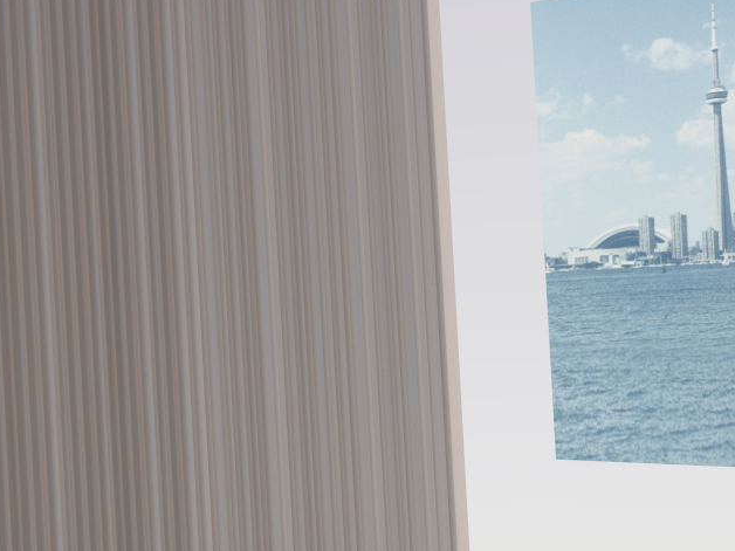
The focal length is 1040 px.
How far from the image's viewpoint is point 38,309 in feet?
7.66

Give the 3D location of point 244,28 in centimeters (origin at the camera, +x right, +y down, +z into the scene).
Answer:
(-28, -55, 233)

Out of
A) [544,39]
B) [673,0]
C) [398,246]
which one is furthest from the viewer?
[544,39]

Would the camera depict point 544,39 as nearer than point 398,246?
No

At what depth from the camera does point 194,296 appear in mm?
2343

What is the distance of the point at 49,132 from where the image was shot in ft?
7.70

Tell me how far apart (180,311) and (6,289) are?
1.29 ft

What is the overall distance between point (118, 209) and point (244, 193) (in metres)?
0.28

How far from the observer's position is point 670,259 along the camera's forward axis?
31159 mm

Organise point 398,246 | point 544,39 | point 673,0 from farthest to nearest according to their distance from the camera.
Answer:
point 544,39
point 673,0
point 398,246

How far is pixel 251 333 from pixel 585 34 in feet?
104

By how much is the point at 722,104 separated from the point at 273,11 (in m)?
30.2

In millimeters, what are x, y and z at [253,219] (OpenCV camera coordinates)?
(-255, -126, 2327)

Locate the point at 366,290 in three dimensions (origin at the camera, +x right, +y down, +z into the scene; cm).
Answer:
(0, 3, 232)

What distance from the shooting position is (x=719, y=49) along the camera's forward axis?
99.2ft

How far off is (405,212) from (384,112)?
23 cm

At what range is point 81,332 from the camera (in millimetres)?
2338

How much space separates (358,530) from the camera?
231 cm

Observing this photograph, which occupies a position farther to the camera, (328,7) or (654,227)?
(654,227)

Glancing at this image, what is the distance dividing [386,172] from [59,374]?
0.86 metres

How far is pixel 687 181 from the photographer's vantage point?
3081cm

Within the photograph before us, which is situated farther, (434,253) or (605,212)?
(605,212)

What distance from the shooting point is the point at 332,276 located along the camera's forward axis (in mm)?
2317
